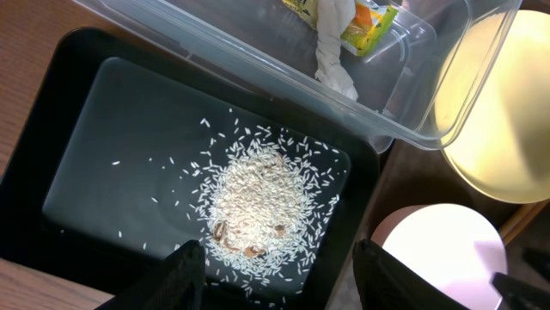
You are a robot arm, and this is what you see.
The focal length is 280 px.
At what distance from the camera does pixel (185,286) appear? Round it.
0.08 m
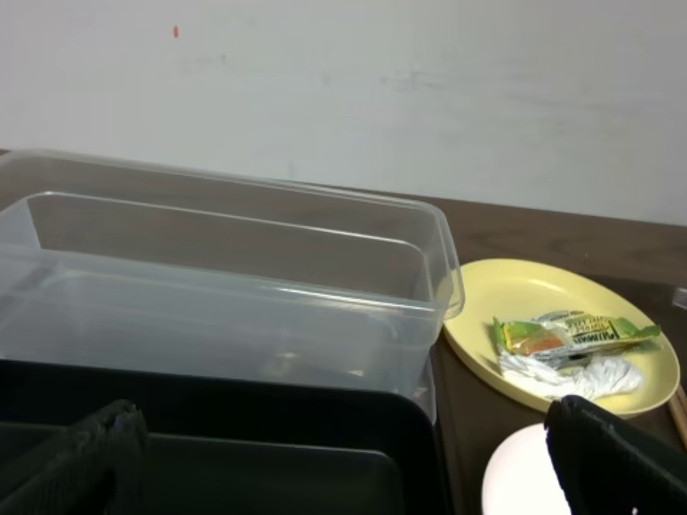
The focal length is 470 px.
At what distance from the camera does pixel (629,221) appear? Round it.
0.63 m
